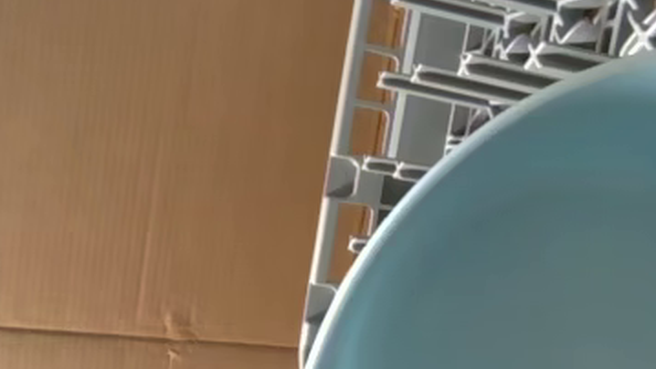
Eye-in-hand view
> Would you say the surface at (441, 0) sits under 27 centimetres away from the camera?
No
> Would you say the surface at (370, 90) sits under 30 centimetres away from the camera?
No
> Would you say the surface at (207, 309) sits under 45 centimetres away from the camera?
No
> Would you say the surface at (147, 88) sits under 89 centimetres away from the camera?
Yes
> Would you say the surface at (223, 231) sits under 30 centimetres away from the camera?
No
